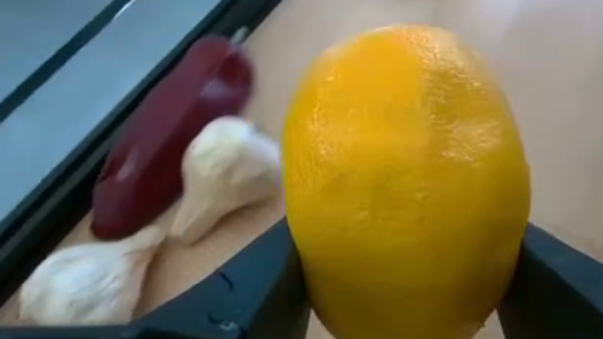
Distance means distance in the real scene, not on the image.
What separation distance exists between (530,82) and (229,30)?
0.605 feet

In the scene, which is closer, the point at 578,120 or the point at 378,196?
the point at 378,196

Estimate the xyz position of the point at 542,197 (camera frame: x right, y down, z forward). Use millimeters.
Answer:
(120, 14, 228)

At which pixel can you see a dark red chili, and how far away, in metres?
[166,135], 0.254 metres

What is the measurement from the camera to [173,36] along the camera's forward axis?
164.8 centimetres

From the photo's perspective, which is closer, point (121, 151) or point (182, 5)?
point (121, 151)

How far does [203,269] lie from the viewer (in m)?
0.248

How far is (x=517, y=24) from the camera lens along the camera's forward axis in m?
0.284

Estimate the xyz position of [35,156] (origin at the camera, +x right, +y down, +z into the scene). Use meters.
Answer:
(-0.766, -0.041, 1.499)

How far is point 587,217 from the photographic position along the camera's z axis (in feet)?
0.716

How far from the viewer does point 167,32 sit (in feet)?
5.453

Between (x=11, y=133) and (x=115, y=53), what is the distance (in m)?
0.392

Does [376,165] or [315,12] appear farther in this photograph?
[315,12]

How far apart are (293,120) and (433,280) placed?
0.038m

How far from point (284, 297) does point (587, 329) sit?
4.5 cm

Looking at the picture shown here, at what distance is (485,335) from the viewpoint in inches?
8.04

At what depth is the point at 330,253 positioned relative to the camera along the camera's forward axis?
0.271 feet

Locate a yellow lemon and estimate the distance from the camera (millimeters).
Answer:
[405, 182], 76 millimeters

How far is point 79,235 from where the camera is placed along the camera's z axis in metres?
0.269
